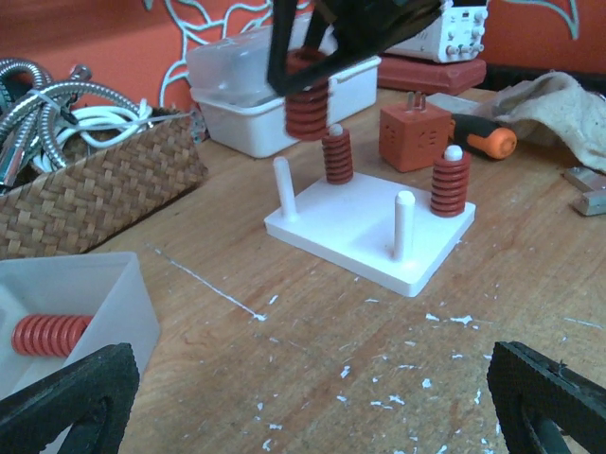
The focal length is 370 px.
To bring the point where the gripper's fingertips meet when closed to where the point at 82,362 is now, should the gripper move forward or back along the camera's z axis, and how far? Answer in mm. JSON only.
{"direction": "back", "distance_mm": 17}

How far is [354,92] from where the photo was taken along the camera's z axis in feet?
1.838

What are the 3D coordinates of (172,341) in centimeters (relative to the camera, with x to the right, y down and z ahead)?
(-10.1, 8.1, 27.0)

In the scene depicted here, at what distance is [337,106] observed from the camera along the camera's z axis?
1.793 ft

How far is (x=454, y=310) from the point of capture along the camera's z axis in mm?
261

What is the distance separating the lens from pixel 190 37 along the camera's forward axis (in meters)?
0.552

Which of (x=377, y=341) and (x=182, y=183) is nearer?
(x=377, y=341)

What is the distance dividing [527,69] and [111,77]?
2.133ft

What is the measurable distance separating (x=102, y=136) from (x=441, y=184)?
14.31 inches

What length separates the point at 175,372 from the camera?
0.819 ft

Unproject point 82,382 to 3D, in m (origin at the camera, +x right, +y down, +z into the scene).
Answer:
(-0.046, 0.031, 0.074)

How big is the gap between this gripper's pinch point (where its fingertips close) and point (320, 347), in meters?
0.162

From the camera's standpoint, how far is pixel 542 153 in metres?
0.419

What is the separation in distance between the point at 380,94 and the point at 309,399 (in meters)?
0.564

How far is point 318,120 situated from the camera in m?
0.238

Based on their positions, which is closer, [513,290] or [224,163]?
[513,290]

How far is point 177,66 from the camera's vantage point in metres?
0.556

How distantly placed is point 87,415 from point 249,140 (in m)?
0.434

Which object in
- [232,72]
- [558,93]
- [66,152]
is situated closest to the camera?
[558,93]

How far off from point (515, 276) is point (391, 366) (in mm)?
126

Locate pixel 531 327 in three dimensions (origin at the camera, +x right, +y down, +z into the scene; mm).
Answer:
(147, 64, 242)

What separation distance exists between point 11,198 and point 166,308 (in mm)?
162

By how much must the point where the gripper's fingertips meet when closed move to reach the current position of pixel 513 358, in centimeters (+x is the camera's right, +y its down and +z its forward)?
(4.6, -0.5, -1.3)

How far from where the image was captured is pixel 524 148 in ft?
1.426

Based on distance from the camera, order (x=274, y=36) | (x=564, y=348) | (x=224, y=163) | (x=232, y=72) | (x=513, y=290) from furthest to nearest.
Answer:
(x=224, y=163), (x=232, y=72), (x=513, y=290), (x=564, y=348), (x=274, y=36)

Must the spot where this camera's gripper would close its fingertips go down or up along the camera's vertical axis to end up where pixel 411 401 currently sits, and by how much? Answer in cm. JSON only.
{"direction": "down", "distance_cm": 6.5}

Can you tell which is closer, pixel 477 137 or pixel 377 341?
pixel 377 341
